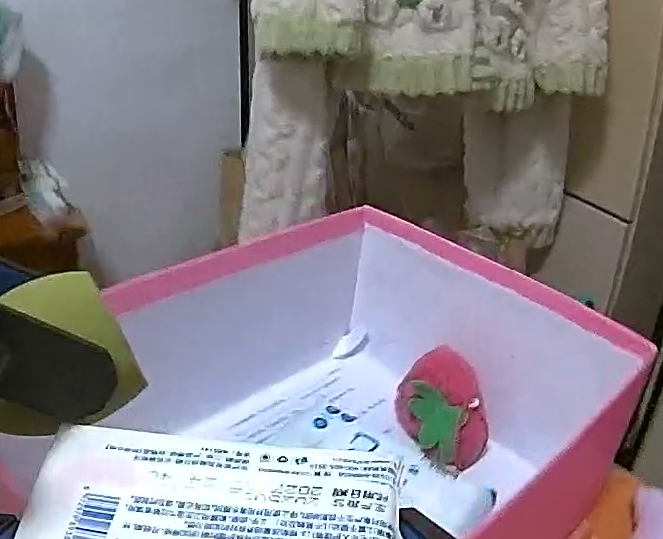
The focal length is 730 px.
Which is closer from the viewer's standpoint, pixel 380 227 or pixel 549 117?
pixel 380 227

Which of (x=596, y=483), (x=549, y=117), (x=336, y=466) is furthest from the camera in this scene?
(x=549, y=117)

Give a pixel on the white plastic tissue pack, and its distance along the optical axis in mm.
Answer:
[215, 533], 121 mm

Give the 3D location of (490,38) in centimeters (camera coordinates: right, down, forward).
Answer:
(22.4, -31.6, 96.9)

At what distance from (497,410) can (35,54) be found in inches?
45.42

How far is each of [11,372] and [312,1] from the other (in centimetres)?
76.4

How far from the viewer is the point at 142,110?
1.44 meters

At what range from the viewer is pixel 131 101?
1415 millimetres

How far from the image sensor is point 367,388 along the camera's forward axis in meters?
0.47

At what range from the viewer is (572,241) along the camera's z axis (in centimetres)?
126.7

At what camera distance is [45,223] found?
3.347 feet

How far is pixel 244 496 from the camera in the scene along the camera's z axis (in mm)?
129

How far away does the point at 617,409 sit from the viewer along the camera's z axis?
318 mm

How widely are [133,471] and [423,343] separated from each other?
0.34 meters

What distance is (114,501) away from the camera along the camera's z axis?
4.95 inches

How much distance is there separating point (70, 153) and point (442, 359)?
1154 mm

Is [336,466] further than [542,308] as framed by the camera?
No

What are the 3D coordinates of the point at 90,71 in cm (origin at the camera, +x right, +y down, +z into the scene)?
(-44.7, -39.1, 134.1)
